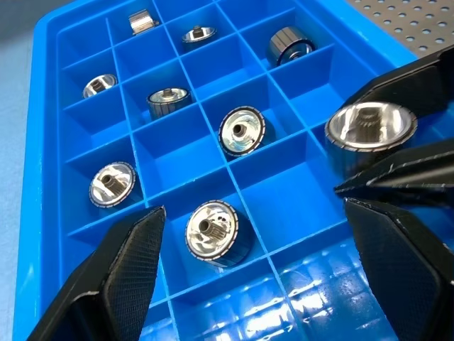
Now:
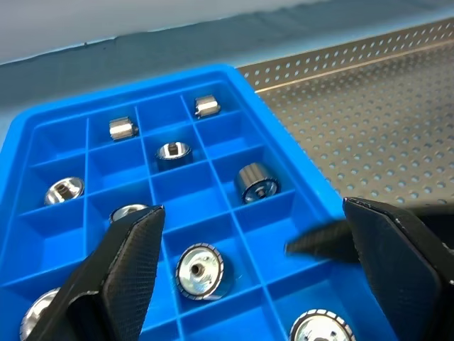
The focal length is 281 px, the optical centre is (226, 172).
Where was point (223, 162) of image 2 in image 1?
[252, 31]
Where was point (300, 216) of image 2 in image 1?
[341, 72]
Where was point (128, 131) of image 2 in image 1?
[149, 24]
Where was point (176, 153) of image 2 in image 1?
[201, 35]
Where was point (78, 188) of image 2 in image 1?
[111, 83]
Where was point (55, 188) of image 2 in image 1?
[91, 85]
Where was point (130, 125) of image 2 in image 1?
[150, 17]
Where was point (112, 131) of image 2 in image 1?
[133, 26]
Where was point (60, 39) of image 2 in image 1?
out of view
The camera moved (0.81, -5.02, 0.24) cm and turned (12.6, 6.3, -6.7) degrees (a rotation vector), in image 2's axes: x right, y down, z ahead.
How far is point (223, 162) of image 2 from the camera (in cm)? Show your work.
In image 1: (252, 31)
Lens distortion: small
With the camera's turn undone = (252, 31) rotated by (-12.6, -6.3, 6.7) degrees = (232, 104)
Disparity in y = 104 - 162 = -58 px
Pixels from centre = 104 - 172 = -68 px
Depth = (focal length × move down - pixels from centre × move ahead) / disparity = (281 × (-5.02) - (-68) × 0.24) / (-58) = (-1410.62 - (-16.32)) / (-58) = -1394.3 / (-58) = 24.0 cm
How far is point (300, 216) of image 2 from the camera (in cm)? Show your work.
In image 1: (341, 72)
Lens distortion: small
With the camera's turn undone = (341, 72) rotated by (-12.6, -6.3, 6.7) degrees = (308, 151)
Disparity in y = 151 - 216 = -65 px
Pixels from centre = 151 - 172 = -21 px
Depth = (focal length × move down - pixels from centre × move ahead) / disparity = (281 × (-5.02) - (-21) × 0.24) / (-65) = (-1410.62 - (-5.04)) / (-65) = -1405.58 / (-65) = 21.6 cm
